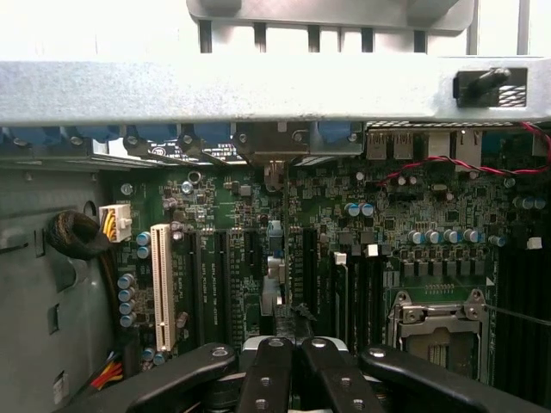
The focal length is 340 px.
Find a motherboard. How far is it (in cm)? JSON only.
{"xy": [383, 247], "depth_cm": 23.8}
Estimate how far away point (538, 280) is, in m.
0.244
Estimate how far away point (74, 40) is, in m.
0.239
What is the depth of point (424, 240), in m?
0.241
